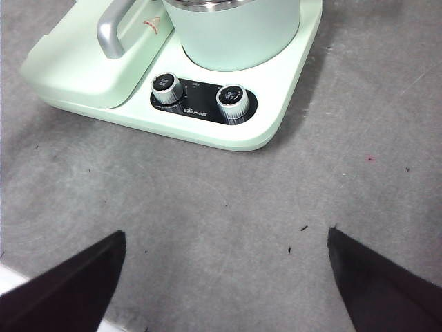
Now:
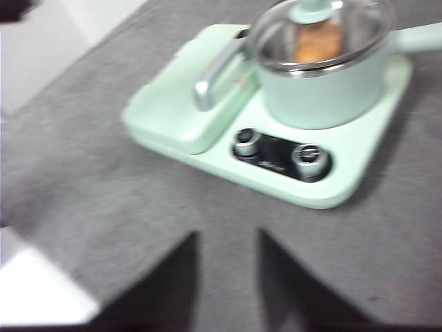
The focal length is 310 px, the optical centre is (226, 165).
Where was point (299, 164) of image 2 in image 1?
[222, 107]
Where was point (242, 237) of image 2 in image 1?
[174, 190]
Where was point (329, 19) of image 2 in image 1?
out of view
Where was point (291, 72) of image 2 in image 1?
[202, 5]
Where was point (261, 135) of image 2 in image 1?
[180, 80]
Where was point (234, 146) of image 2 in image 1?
[153, 95]
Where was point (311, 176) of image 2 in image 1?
[236, 118]
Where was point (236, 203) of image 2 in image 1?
[165, 156]
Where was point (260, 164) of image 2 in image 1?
[183, 111]
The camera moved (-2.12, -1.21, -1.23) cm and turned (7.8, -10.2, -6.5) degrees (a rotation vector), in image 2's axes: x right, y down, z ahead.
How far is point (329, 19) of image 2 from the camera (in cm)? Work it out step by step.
In image 1: out of view, so can't triangulate
Depth ≈ 35.4 cm
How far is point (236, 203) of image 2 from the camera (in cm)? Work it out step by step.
In image 1: (165, 156)
Lens distortion: small
With the camera's turn undone = (165, 156) rotated by (-7.8, 10.2, 6.5) degrees = (220, 194)
Parallax in x = 220 - 236 = -16 px
Pixels from centre = 220 - 226 = -6 px
Depth = (focal length × move right - pixels from centre × move ahead) / parallax = (310 × (-2.12) - (-6) × (-1.23)) / (-16) = (-657.2 - 7.38) / (-16) = -664.58 / (-16) = 41.5 cm
